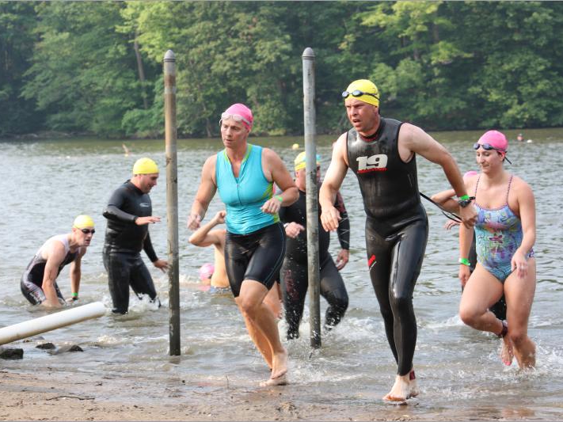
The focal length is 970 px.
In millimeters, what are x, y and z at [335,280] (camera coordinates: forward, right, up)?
(9490, 525, -679)

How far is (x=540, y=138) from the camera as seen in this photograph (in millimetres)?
49369

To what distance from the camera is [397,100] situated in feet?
207

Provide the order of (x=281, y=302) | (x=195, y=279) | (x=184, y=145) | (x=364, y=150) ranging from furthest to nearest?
1. (x=184, y=145)
2. (x=195, y=279)
3. (x=281, y=302)
4. (x=364, y=150)

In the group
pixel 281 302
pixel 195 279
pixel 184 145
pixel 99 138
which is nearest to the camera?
pixel 281 302

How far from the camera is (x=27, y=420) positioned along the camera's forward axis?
5.86 meters

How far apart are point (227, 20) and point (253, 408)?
5936 cm

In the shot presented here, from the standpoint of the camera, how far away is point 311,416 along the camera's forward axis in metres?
6.33

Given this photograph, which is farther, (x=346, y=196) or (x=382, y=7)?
(x=382, y=7)

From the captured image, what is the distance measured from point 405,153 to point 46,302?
7.06 m

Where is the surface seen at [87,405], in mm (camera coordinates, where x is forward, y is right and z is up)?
(6413, -1276, -1281)

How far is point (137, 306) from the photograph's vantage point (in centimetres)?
1220

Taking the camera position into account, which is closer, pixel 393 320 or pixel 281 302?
pixel 393 320

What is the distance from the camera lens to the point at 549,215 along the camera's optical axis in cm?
2184

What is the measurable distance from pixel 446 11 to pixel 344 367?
2252 inches

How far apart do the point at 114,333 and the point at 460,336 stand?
150 inches

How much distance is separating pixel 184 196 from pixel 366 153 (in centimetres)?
2293

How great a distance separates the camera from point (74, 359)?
369 inches

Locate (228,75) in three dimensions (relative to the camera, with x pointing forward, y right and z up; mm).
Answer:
(64144, -3491, 8912)

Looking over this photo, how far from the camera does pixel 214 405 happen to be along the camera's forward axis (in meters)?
6.67

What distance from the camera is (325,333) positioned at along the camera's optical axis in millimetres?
9943

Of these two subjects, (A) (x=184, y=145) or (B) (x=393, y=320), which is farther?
(A) (x=184, y=145)

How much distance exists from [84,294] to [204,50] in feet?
170
